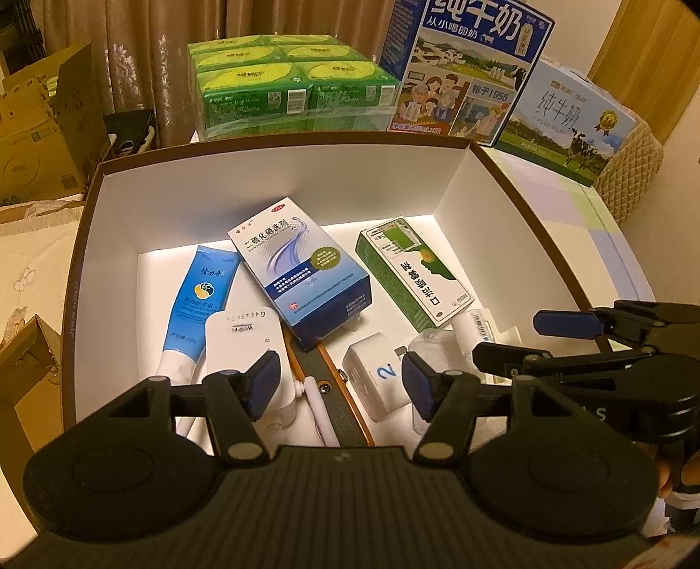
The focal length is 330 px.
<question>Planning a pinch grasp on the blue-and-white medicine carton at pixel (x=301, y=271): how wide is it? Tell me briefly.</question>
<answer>roughly 6.3 cm</answer>
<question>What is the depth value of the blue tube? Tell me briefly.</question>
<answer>Roughly 25.3 cm.</answer>
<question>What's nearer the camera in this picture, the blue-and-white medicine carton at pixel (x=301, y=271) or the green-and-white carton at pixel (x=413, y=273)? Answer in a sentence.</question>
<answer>The closer one is the blue-and-white medicine carton.</answer>
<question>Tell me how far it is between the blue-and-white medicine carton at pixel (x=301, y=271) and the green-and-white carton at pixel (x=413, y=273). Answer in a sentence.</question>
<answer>They're about 11.0 cm apart.</answer>
